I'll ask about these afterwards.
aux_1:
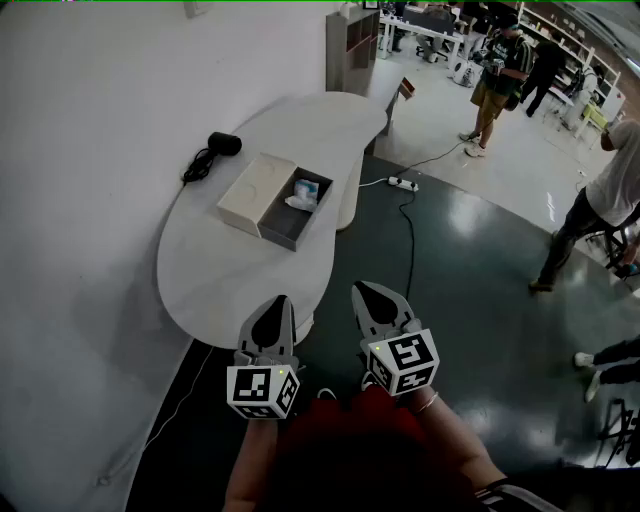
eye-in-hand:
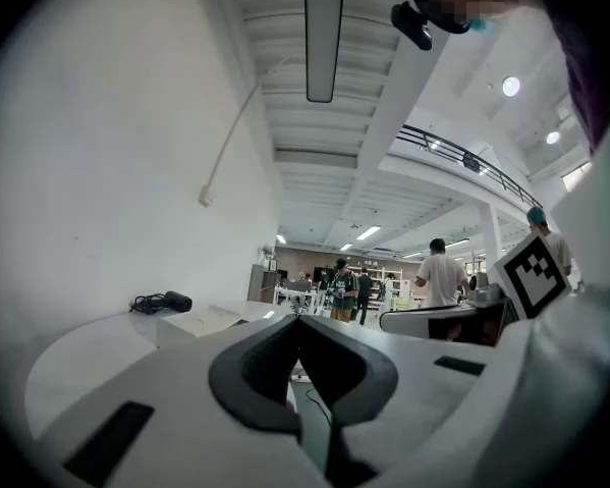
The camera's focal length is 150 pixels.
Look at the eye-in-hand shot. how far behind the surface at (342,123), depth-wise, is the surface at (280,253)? 3.74 m
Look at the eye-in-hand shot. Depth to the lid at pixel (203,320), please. 0.37 m
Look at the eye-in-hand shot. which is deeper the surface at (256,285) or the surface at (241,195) The surface at (256,285)
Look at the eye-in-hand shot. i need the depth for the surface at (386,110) 1.06 m
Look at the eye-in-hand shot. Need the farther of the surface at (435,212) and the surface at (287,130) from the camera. The surface at (435,212)
